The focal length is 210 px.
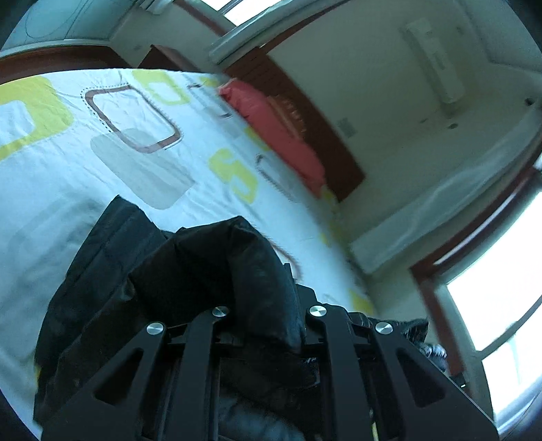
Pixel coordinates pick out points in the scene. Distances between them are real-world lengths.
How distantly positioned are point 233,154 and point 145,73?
0.43 meters

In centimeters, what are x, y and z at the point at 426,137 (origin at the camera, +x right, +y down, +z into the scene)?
(142.8, -75.6, 145.7)

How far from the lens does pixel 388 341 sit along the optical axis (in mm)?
56

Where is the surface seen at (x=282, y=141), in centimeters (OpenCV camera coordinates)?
(6.5, -44.8, 115.6)

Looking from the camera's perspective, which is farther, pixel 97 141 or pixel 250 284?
pixel 97 141

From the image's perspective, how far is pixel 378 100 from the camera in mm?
1409

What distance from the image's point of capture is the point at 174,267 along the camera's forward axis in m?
0.11

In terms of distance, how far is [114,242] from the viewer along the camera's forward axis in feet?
0.55

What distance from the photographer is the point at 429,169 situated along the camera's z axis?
1.27 m

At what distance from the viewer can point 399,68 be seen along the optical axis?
1.22 m

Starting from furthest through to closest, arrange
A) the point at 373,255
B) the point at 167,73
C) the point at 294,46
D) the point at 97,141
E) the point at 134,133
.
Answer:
1. the point at 294,46
2. the point at 373,255
3. the point at 167,73
4. the point at 134,133
5. the point at 97,141

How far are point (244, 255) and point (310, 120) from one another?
1.64 metres

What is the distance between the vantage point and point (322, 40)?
119.3 cm

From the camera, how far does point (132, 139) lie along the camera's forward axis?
0.32m

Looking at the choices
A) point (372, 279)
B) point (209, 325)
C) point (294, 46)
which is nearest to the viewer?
point (209, 325)

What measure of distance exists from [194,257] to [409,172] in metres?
1.80

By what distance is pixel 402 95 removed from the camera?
134.9cm

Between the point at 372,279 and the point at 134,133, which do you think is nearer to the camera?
the point at 134,133

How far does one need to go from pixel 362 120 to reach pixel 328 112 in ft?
1.01

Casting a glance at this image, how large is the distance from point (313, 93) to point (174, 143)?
141.3cm

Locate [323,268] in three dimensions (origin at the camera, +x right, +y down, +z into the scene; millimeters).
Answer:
(186, 170, 727)

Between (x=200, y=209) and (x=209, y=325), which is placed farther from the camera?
(x=200, y=209)

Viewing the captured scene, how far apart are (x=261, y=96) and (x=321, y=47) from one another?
76.3 cm
